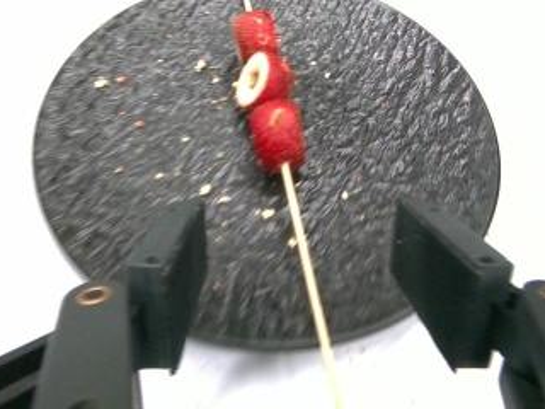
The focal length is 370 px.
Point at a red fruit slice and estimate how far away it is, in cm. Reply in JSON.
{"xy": [276, 123], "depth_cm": 15.5}
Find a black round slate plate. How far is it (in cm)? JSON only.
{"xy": [402, 137], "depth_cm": 17.8}
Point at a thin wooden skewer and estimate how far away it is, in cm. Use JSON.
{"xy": [317, 307], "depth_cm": 12.9}
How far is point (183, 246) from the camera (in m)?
0.081
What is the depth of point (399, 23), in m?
0.205
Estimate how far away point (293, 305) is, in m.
0.132
